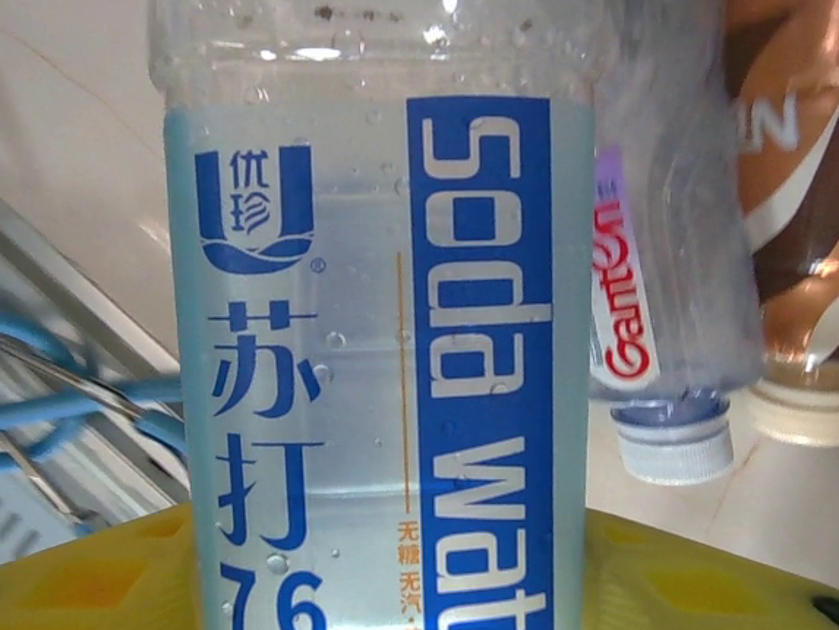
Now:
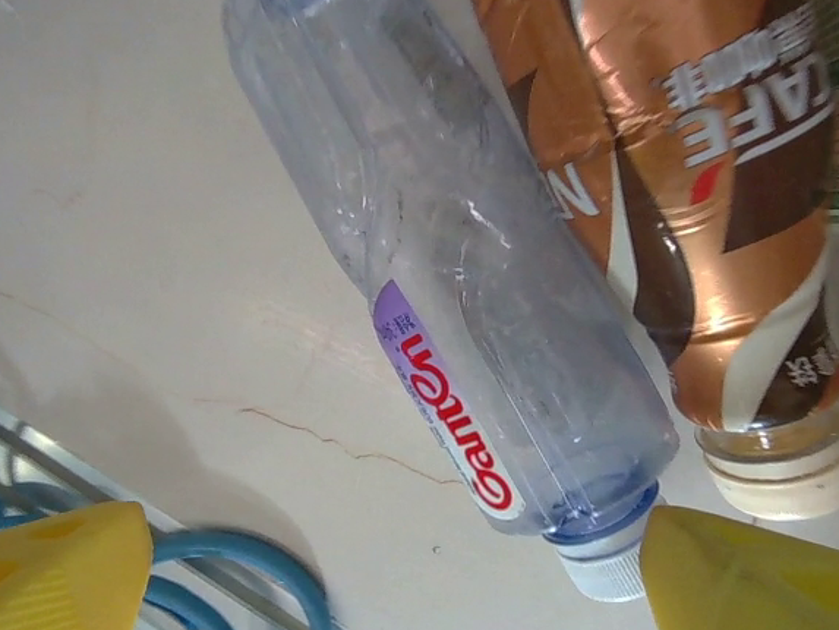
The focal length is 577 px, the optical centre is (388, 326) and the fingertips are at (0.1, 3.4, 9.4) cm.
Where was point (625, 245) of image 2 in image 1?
[804, 182]
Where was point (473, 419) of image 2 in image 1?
[639, 292]
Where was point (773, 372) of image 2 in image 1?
out of view
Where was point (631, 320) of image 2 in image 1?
[746, 257]
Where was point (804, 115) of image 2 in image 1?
out of view
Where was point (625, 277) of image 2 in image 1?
[782, 212]
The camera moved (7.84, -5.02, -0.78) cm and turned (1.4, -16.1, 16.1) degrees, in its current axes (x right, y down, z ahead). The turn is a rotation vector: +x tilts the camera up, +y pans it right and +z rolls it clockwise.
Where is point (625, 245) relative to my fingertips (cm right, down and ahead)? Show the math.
Same point in image 1: (804, 182)
Lens distortion: small
Without the rotation = (804, 182) rotated by (-1.4, 16.1, -16.1) degrees = (1034, -10)
Disparity in x = 1034 − 625 = 409 px
Pixels from centre = 1034 − 388 = 646 px
Depth = (focal length × move right − pixels from centre × move ahead) / disparity = (577 × 7.84 − 646 × (-0.78)) / 409 = (4523.68 − (-503.88)) / 409 = 5027.56 / 409 = 12.3 cm
Right of the camera = (x − centre x) × depth / focal length = (625 − 388) × 12.3 / 577 = 5.1 cm
Down from the camera = (y − centre y) × depth / focal length = (245 − 326) × 12.3 / 577 = -1.7 cm
From the fingertips = (right, down, depth) − fingertips = (5.1, -1.7, 12.3) − (0.1, 3.4, 9.4) = (5.0, -5.1, 2.9) cm
Between the fingers? no
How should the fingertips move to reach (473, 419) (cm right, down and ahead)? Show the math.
Same point in image 1: (639, 292)
Lens distortion: small
Without the rotation = (639, 292) rotated by (-1.4, 16.1, -16.1) degrees = (839, 195)
Disparity in x = 839 − 473 = 366 px
Pixels from centre = 839 − 388 = 451 px
Depth = (focal length × move right − pixels from centre × move ahead) / disparity = (577 × 7.84 − 451 × (-0.78)) / 366 = (4523.68 − (-351.78)) / 366 = 4875.46 / 366 = 13.3 cm
Right of the camera = (x − centre x) × depth / focal length = (473 − 388) × 13.3 / 577 = 2.0 cm
Down from the camera = (y − centre y) × depth / focal length = (419 − 326) × 13.3 / 577 = 2.1 cm
From the fingertips = (right, down, depth) − fingertips = (2.0, 2.1, 13.3) − (0.1, 3.4, 9.4) = (1.9, -1.3, 3.9) cm
Between the fingers? no
